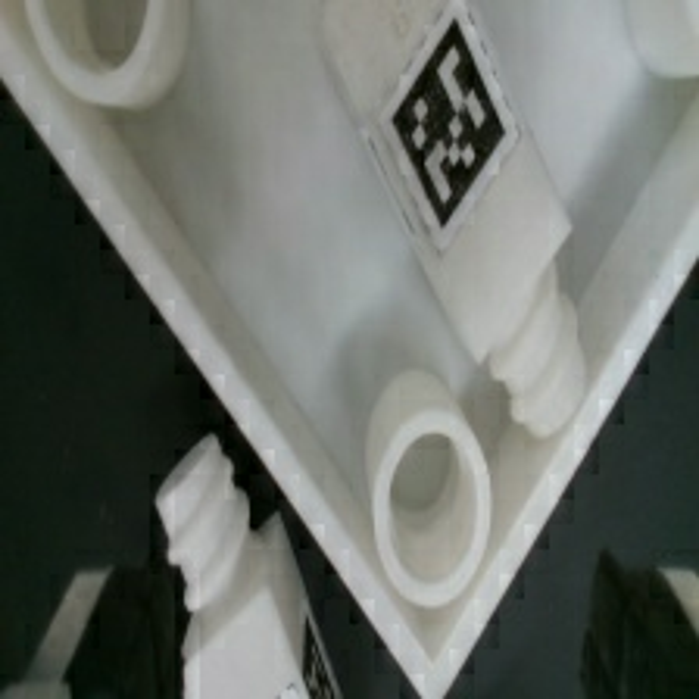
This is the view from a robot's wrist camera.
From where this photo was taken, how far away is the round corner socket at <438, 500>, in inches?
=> 6.3 inches.
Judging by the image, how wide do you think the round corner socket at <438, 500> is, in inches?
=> 1.3 inches.
